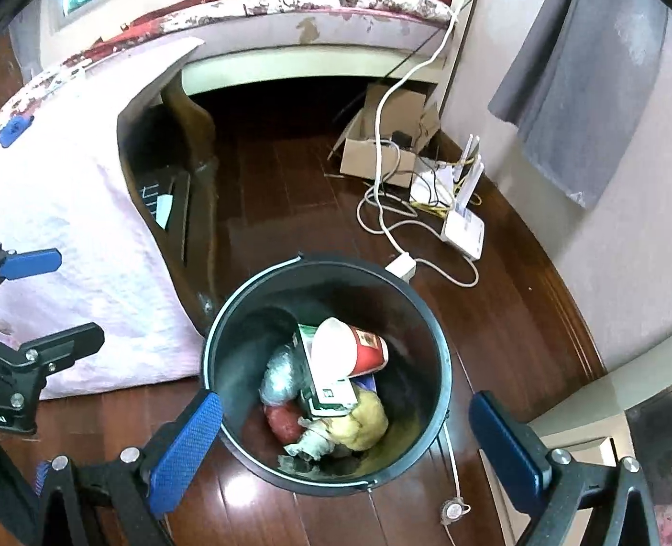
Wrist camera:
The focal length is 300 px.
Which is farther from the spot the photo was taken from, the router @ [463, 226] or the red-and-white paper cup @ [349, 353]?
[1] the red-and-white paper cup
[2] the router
2
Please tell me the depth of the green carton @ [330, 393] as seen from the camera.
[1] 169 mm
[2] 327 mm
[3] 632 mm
2
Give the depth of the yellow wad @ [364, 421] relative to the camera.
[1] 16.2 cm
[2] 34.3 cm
2
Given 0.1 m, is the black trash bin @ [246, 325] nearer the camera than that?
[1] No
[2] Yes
1
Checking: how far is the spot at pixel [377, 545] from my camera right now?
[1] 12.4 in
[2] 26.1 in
1
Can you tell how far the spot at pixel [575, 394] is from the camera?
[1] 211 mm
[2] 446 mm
2
